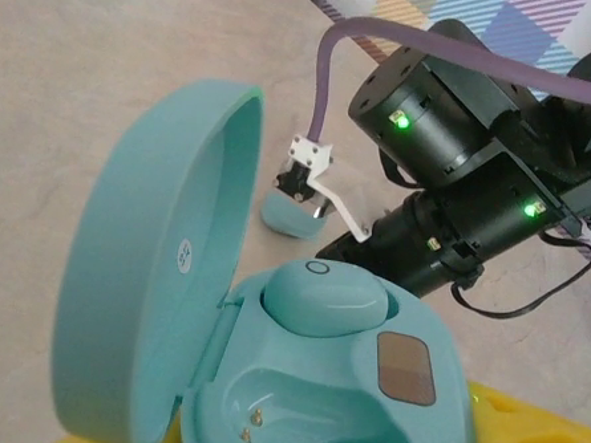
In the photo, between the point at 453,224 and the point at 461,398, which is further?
the point at 453,224

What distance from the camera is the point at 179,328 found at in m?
0.078

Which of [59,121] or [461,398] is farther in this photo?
[59,121]

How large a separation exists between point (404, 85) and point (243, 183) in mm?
166

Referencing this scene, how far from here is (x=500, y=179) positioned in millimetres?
268

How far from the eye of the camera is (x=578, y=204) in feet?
0.786

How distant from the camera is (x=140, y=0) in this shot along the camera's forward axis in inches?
24.59

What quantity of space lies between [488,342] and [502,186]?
267 millimetres

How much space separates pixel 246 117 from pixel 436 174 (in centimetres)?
19.6

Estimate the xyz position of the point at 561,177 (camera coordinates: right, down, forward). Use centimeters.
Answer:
(12.5, -2.1, 23.7)

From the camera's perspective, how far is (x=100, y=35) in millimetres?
550

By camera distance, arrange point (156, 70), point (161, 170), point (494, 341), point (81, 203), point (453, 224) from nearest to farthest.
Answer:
point (161, 170) → point (453, 224) → point (81, 203) → point (494, 341) → point (156, 70)

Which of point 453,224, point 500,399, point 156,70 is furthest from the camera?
point 156,70

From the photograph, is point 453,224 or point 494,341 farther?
point 494,341

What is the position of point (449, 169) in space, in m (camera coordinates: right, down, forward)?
(0.078, -0.027, 0.260)

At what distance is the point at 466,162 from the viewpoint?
257 millimetres

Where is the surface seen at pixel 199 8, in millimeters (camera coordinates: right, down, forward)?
(-121, -272, 669)

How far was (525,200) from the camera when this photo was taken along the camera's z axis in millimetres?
263

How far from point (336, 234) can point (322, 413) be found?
0.428m

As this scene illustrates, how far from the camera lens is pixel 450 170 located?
26.0cm

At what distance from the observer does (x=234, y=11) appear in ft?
2.301

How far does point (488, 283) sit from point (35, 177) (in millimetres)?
438

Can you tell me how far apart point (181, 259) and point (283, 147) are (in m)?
0.477
